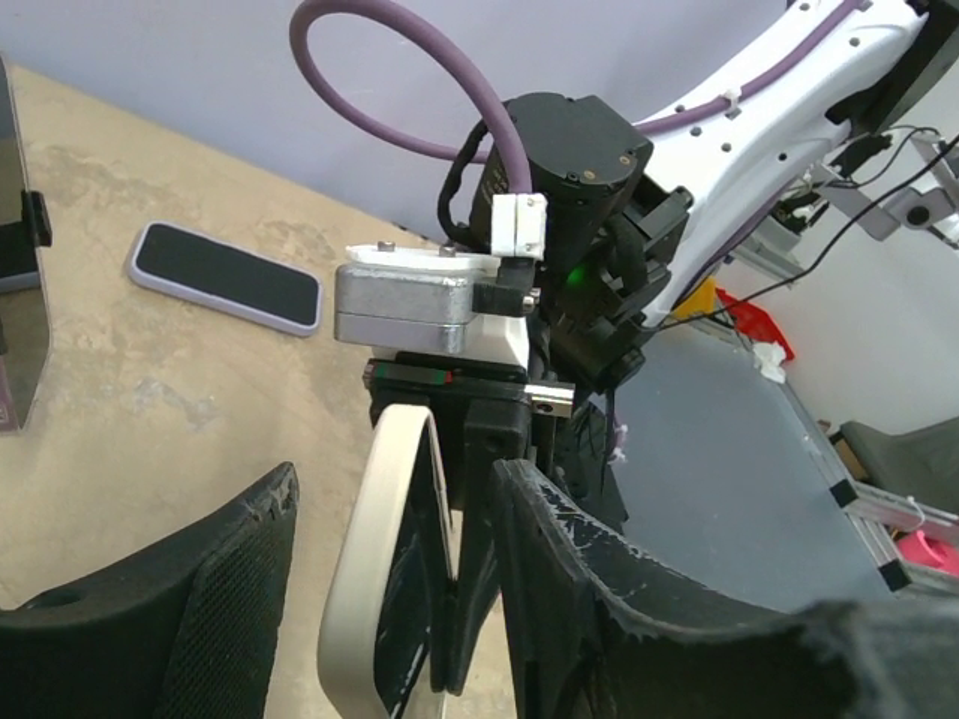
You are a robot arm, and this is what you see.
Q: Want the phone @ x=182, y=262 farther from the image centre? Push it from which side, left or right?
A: right
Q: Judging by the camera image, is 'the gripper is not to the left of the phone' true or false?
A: true
